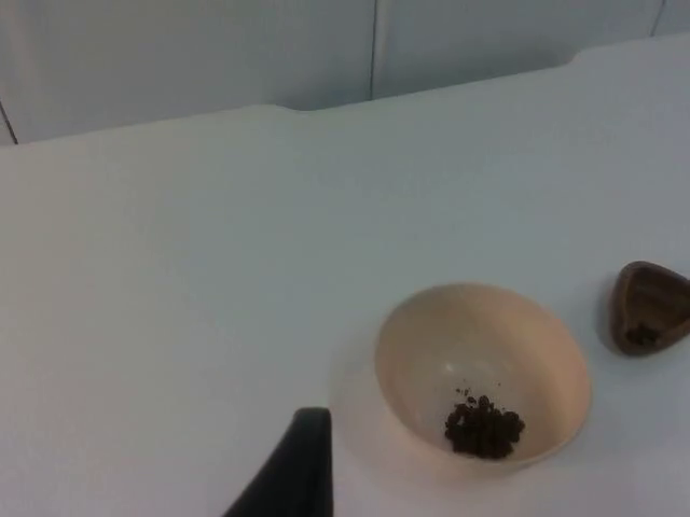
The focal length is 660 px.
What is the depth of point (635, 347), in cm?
52.2
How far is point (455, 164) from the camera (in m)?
0.694
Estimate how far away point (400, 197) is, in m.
0.655
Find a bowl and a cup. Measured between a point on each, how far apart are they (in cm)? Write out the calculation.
Bowl: pixel (483, 375), depth ≈ 51.1 cm
Cup: pixel (647, 321), depth ≈ 54.7 cm
Difference across the image ≈ 14.6 cm
Depth difference = 54.7 − 51.1 = 3.6 cm
Distance = √(difference across the image² + depth difference²) = √(14.6² + 3.6²) = 15.0 cm
